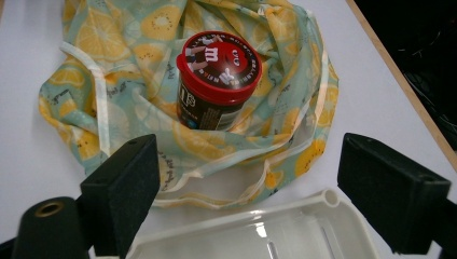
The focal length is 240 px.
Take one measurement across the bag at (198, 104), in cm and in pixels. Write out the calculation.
Physical size ≈ 26.6 cm
Endpoints: (40, 104), (335, 104)
Apparent size = 335 - 40 = 295 px
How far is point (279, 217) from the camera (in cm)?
21.6
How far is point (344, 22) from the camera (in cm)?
41.0
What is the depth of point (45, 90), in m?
0.176
